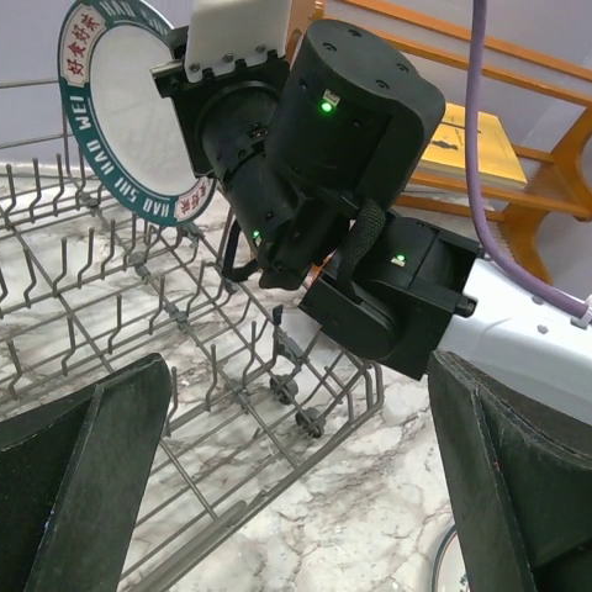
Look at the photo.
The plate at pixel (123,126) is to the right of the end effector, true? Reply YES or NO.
NO.
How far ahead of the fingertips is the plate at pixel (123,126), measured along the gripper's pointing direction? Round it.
36 cm.
